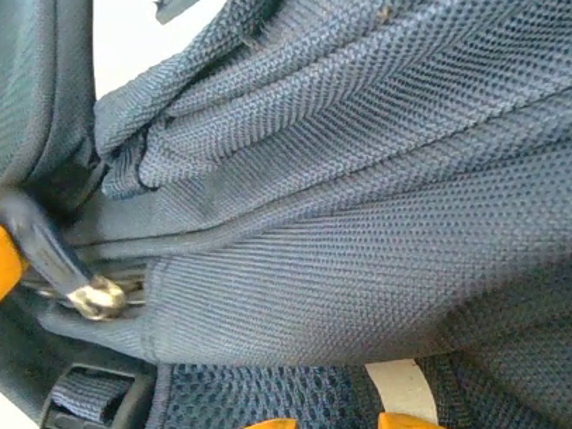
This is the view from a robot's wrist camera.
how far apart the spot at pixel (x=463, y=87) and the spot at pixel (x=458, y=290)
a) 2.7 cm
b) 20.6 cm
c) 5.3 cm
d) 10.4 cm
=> a
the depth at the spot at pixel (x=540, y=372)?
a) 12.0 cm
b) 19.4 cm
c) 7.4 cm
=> c
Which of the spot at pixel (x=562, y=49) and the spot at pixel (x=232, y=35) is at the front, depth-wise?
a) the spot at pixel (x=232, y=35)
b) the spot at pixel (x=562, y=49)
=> b
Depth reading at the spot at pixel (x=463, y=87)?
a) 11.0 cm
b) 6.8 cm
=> b
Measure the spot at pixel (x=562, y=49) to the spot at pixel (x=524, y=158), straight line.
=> 1.3 cm
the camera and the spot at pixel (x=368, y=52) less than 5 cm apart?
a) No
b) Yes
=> a
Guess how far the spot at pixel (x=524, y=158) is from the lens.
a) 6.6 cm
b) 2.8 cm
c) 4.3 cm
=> a
